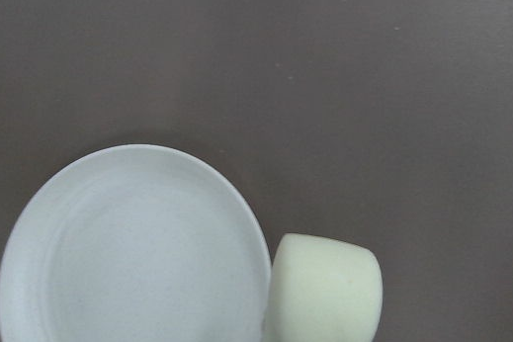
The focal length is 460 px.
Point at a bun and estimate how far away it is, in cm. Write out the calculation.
Position in the image: (326, 293)
Edge pixels: (270, 295), (382, 305)
Span in the image = √((382 − 270)² + (305 − 295)²) = 112 px
Actual span ≈ 4.2 cm
Depth = focal length × actual span ÷ span in the image = 460 × 4.2 ÷ 112 = 17.2 cm
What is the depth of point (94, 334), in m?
0.328
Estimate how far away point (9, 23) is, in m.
0.403
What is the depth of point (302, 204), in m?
0.330
